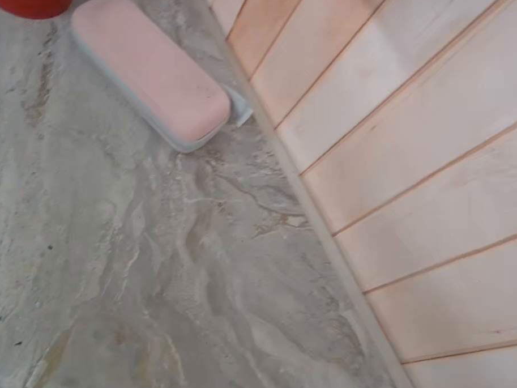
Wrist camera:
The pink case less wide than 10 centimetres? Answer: yes
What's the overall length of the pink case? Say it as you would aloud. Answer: seventeen centimetres
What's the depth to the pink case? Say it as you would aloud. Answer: thirty-seven centimetres
